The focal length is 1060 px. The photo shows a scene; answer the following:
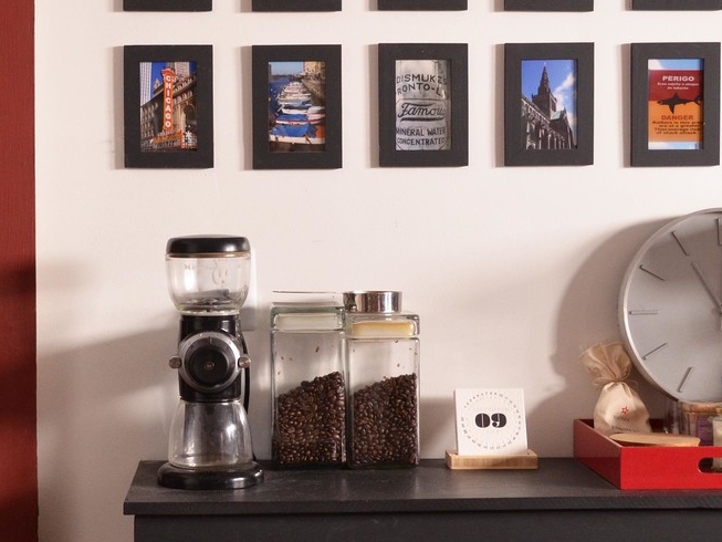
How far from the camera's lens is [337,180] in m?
1.97

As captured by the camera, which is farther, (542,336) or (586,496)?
(542,336)

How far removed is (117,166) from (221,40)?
301 mm

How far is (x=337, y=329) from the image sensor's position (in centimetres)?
187

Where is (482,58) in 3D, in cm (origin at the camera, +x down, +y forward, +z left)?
(-40, 201, -22)

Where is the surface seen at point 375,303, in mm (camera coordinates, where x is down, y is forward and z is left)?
(57, 1869, -21)

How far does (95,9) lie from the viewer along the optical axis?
1891 millimetres

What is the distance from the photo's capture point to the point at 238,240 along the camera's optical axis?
1771 mm

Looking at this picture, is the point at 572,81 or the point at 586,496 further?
the point at 572,81

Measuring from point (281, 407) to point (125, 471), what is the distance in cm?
33

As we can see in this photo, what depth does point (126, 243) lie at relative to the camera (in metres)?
1.92

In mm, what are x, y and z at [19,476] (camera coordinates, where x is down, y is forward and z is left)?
(362, 1813, 602)

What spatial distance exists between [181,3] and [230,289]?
1.76ft

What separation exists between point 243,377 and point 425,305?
1.26 feet

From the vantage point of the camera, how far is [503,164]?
6.64 ft

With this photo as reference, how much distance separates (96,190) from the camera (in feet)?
6.24

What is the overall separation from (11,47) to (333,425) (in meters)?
0.87

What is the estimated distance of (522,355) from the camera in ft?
6.70

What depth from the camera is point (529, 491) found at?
172cm

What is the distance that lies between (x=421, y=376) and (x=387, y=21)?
0.66 m
